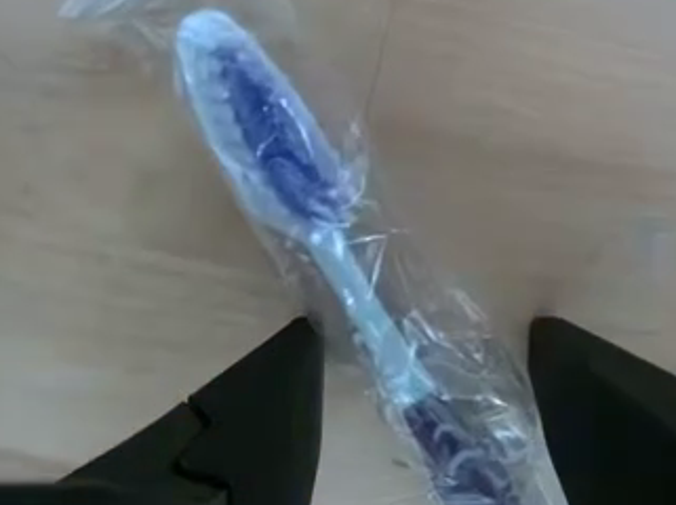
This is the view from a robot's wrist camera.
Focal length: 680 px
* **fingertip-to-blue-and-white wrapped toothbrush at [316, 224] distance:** 2.6 centimeters
